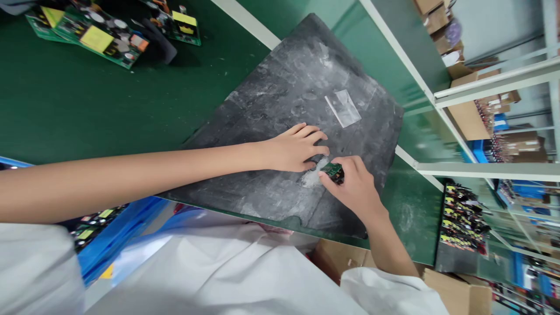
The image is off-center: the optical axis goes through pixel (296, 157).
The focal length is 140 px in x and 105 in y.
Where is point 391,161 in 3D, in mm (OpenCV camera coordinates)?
(276, 17, 412)

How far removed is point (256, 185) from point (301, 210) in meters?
0.107

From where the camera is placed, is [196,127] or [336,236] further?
[336,236]

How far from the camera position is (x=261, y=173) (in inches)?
8.99

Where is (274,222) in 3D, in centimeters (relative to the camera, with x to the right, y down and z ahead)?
(-3.6, 14.6, 23.6)

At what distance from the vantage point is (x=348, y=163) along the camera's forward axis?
22.1 centimetres

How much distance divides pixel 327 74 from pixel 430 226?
761mm

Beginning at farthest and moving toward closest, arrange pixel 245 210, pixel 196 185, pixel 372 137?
pixel 372 137 → pixel 245 210 → pixel 196 185

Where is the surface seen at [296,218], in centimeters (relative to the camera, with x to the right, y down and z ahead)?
(0.0, 14.9, 25.7)

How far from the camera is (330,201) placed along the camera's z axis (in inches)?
11.44

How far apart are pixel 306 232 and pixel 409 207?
0.402 meters

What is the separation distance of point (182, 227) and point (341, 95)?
50.9cm

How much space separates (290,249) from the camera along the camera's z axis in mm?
311

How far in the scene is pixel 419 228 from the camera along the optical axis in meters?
0.480

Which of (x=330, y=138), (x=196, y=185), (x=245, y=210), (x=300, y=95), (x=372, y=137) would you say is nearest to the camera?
(x=196, y=185)

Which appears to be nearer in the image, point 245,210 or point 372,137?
point 245,210

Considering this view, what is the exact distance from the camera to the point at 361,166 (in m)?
0.230

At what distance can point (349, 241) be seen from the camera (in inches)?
12.61

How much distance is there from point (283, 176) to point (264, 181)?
0.034m

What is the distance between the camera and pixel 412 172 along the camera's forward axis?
48.4cm

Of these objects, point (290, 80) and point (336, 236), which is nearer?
point (290, 80)

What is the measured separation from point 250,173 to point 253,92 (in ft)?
0.570

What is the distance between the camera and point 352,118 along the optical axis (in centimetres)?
33.5
